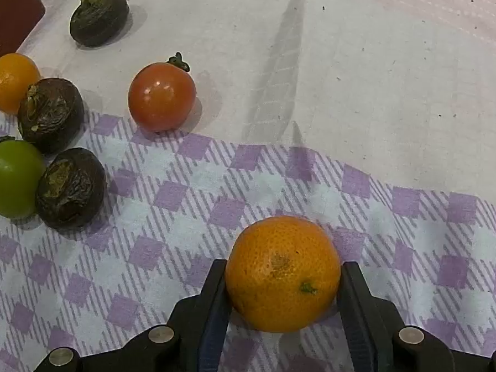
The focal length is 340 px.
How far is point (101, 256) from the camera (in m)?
0.129
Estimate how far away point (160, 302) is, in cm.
12.2
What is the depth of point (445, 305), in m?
0.121
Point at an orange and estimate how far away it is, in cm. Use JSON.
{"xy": [283, 274], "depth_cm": 9.7}
